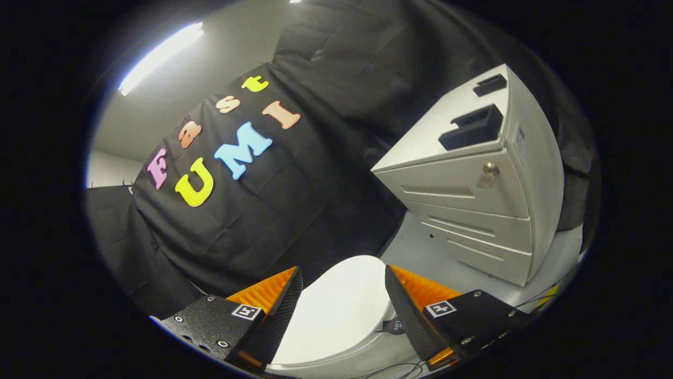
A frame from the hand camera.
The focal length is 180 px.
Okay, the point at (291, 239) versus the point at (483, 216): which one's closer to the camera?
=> the point at (483, 216)
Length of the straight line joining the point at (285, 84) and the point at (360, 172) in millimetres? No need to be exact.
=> 1093 millimeters
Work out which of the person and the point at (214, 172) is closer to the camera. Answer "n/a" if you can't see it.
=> n/a
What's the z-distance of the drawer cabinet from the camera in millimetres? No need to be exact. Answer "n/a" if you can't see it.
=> 233 millimeters
